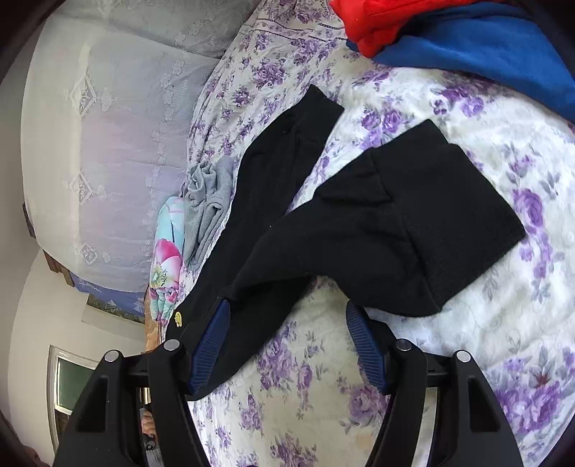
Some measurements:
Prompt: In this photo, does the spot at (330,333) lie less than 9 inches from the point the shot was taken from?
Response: yes

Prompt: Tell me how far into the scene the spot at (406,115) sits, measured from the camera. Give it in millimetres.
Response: Close to 110 millimetres.

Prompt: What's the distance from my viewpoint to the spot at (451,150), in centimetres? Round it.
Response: Approximately 8 centimetres.

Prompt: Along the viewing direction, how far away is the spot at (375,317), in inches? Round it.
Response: Close to 4 inches.

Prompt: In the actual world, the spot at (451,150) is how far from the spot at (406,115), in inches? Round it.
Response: ~2 inches

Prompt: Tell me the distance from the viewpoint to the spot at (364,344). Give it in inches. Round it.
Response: I'd estimate 3 inches.

